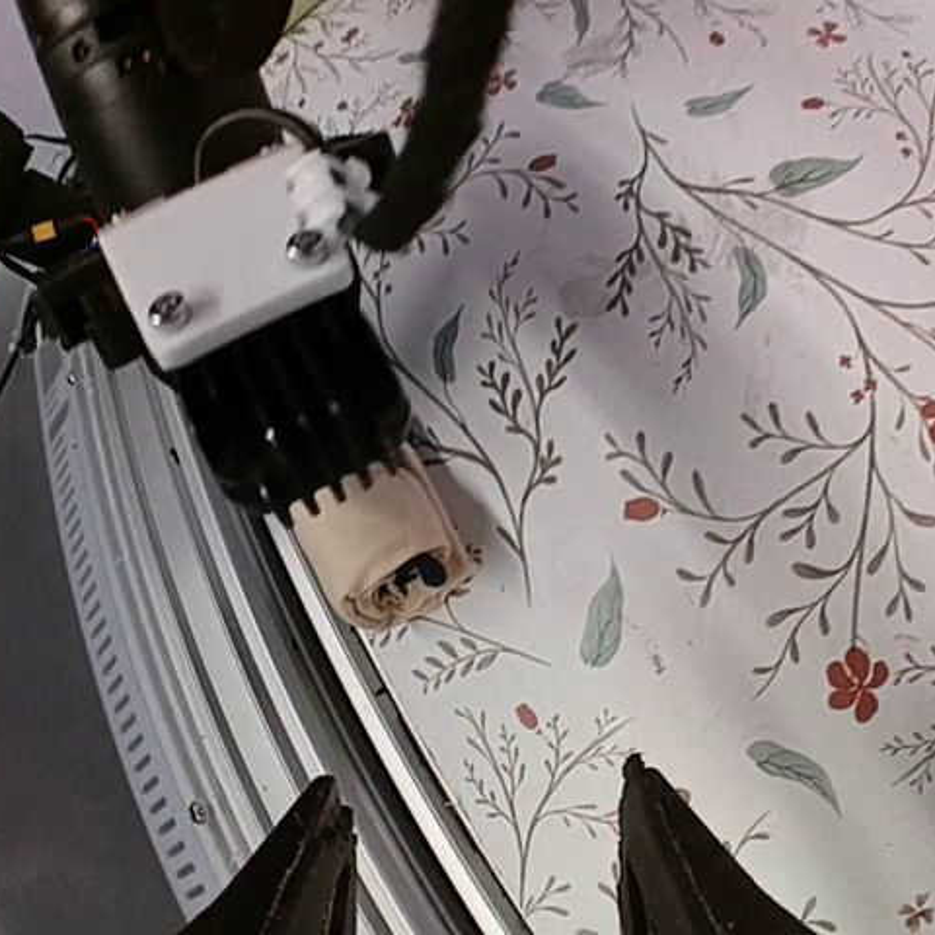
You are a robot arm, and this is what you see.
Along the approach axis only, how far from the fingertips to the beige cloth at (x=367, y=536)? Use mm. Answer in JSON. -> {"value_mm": 94}
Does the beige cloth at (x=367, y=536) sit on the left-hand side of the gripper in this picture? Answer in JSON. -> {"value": true}
